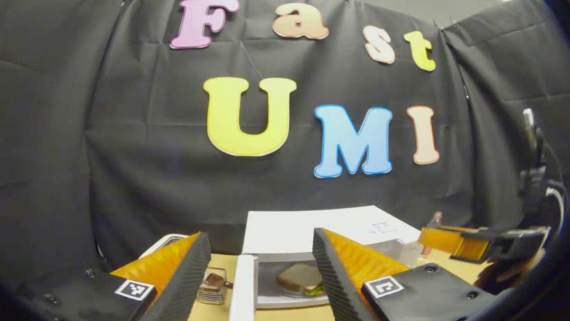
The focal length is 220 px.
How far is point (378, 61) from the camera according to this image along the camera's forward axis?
2.820 ft

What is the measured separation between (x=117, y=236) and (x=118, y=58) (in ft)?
2.850

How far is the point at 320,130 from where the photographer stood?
825 mm

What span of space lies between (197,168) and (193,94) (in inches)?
12.37

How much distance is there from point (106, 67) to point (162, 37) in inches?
11.46

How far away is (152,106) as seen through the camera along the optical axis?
0.685m

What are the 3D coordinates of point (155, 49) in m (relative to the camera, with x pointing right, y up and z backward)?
(-0.531, 0.514, -0.674)

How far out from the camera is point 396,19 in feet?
2.891

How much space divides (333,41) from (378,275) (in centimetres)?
101.5

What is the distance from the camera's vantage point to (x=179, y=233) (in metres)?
0.726

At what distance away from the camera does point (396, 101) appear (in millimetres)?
877

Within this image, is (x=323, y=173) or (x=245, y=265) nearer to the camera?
(x=245, y=265)

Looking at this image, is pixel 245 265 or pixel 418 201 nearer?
pixel 245 265

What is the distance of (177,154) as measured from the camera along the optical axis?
0.712m

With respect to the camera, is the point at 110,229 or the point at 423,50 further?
the point at 423,50

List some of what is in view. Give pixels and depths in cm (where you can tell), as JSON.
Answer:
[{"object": "sandwich", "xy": [302, 280], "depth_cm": 53.9}, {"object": "open microwave door", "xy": [241, 316]}]

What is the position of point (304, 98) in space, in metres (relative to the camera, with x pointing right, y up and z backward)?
(0.081, 0.271, -0.818)

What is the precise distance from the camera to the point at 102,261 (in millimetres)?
635
